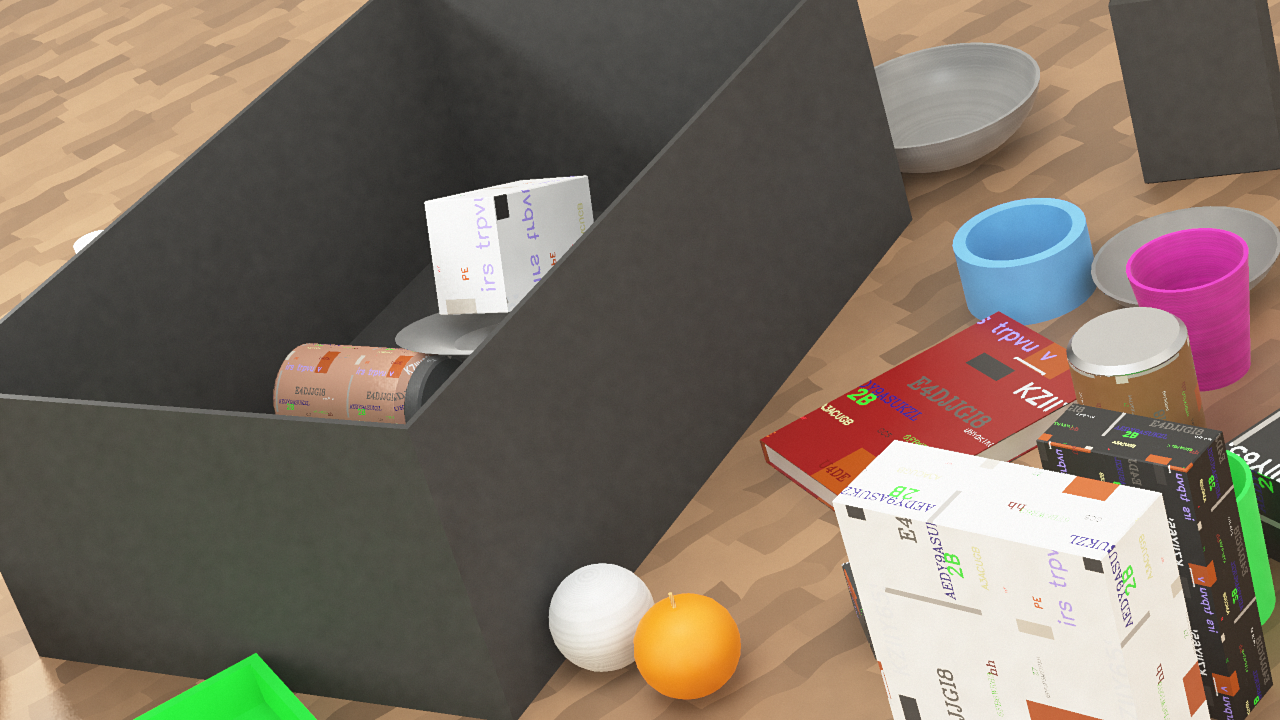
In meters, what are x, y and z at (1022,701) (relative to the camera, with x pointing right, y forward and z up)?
(0.197, 1.500, -0.176)

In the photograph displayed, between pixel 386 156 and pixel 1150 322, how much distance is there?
74.3cm

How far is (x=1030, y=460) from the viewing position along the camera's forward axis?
1885 mm

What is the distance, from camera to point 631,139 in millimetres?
2290

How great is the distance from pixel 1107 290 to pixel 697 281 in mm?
287

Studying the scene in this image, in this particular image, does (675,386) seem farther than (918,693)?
Yes

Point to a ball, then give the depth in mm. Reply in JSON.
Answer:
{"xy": [598, 616], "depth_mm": 1770}

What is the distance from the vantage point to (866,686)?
1.728 meters

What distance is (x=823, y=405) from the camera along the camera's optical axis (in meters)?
1.974

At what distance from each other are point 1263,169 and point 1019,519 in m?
0.756

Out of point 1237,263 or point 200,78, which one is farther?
point 200,78

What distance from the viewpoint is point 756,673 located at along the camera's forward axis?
1.768 meters

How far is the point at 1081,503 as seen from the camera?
144.5cm

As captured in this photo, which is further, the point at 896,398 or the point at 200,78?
the point at 200,78

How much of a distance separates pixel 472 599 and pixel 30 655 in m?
0.419

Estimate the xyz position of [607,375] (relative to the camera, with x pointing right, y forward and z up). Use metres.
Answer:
(-0.021, 1.859, -0.010)

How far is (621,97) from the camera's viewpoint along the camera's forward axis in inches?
89.38

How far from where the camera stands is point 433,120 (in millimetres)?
2348
